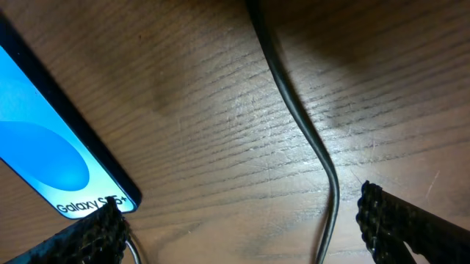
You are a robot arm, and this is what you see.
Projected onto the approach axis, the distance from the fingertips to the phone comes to 2.1 inches.
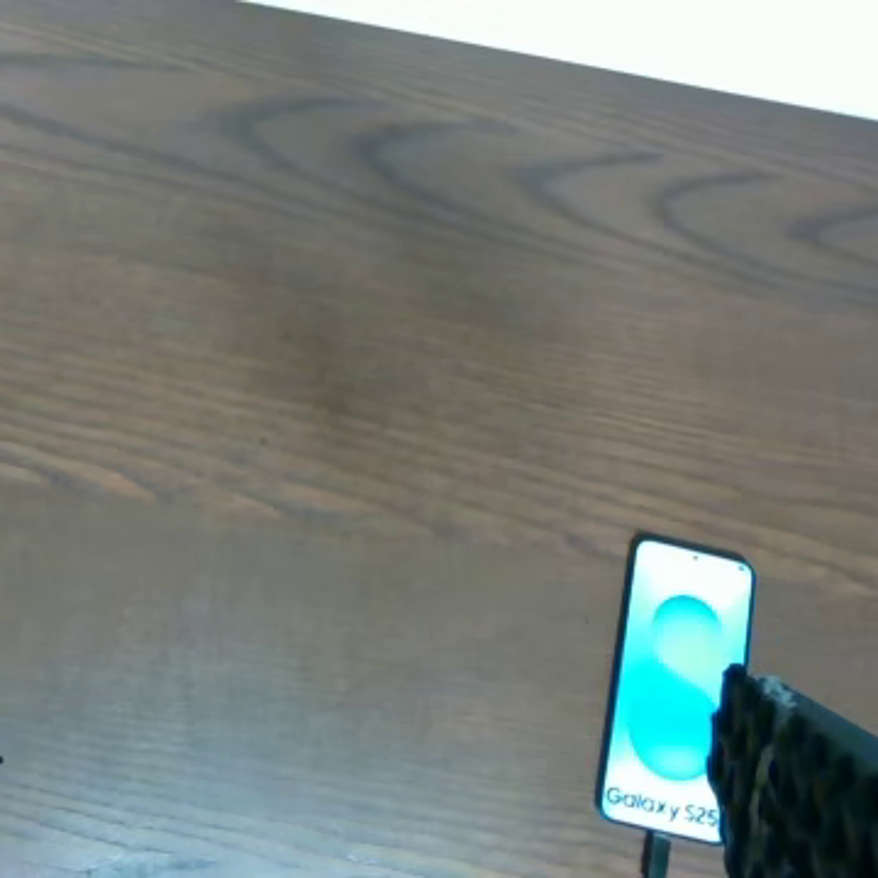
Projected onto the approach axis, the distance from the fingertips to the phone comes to 11.4 inches.
